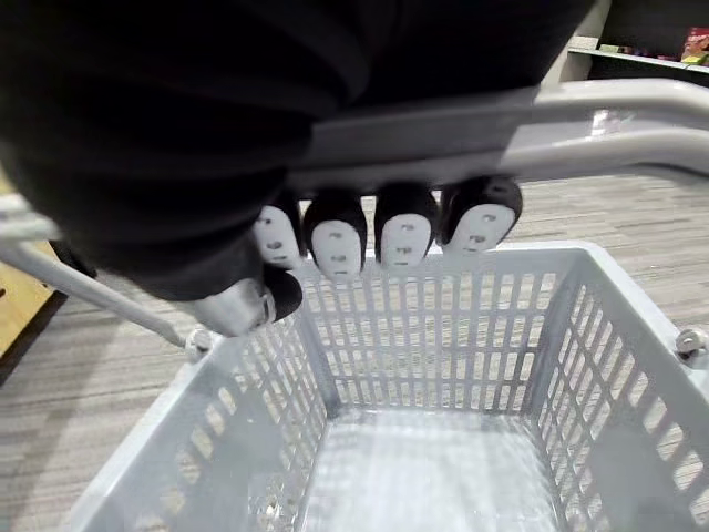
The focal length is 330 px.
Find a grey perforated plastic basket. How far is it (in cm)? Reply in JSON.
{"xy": [505, 390], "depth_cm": 35.3}
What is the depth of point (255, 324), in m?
0.103
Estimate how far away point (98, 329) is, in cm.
111.7
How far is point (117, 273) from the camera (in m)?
0.068
